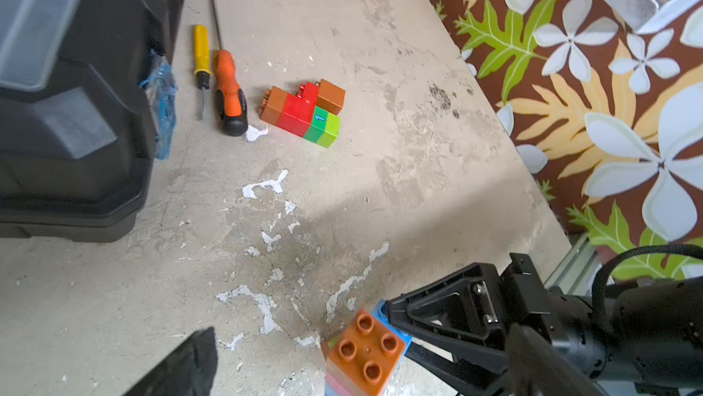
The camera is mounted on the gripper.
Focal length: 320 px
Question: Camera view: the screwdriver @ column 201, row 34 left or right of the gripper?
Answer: It's left for the screwdriver @ column 201, row 34.

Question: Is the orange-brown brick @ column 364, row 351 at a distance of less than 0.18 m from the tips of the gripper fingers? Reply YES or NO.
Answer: YES

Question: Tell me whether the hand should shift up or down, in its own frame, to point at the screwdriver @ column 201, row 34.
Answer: In the gripper's frame, pointing straight at the screwdriver @ column 201, row 34 requires the gripper to move up.

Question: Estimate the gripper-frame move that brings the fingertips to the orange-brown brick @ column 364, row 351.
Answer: Go 0.001 m to the left, 0.070 m down and 0.048 m forward.

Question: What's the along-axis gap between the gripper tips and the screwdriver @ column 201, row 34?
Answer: That'd be 0.357 m.

